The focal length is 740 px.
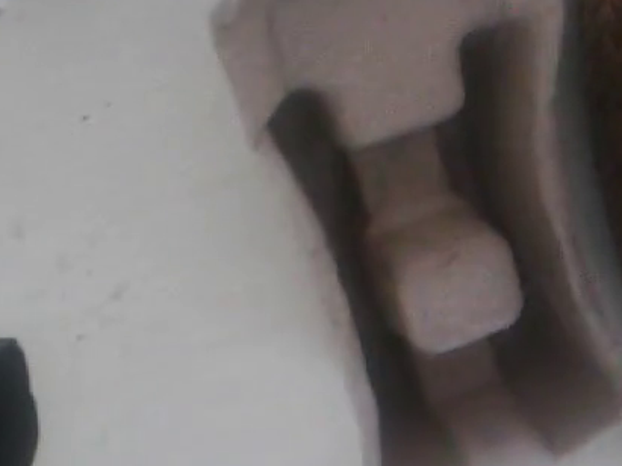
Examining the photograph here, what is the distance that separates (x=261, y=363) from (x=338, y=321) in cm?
2.4

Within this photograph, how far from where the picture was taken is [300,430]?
0.681ft

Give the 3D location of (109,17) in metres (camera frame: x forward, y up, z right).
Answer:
(0.181, 0.051, -0.048)

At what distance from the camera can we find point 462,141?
18.4 cm

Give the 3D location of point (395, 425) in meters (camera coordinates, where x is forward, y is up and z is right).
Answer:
(0.207, -0.054, 0.024)

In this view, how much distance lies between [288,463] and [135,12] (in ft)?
0.413

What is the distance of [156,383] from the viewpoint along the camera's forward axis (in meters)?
0.199

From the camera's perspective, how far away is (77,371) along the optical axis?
0.195m

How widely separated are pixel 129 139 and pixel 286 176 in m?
0.040

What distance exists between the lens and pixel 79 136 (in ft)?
0.606

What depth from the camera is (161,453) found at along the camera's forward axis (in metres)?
0.203

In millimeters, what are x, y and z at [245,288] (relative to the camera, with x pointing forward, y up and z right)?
(198, -15, -17)

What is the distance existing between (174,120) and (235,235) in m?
0.033

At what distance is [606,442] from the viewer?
8.96 inches

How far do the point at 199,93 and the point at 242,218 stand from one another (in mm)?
34

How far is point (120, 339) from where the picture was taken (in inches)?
7.69

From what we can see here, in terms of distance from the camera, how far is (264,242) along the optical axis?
197mm

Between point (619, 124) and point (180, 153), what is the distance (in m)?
0.104
